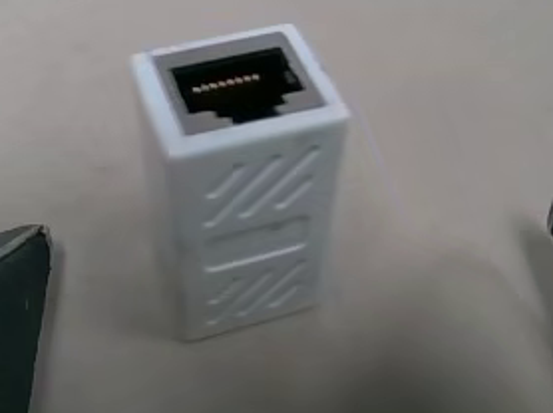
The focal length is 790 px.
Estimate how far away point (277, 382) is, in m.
0.098
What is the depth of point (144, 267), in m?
0.109
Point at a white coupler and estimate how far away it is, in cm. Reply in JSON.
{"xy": [237, 181], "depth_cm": 8.7}
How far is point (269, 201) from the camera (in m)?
0.089
